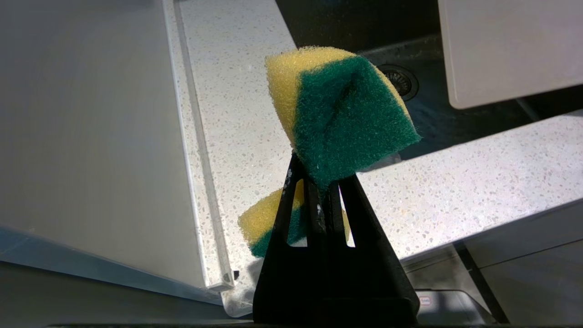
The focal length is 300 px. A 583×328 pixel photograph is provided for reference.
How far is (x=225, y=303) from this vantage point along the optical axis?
273 millimetres

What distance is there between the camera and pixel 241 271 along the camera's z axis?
0.935 ft

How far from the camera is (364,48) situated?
2.337 feet

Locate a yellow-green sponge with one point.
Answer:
[342, 113]

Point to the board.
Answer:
(505, 50)
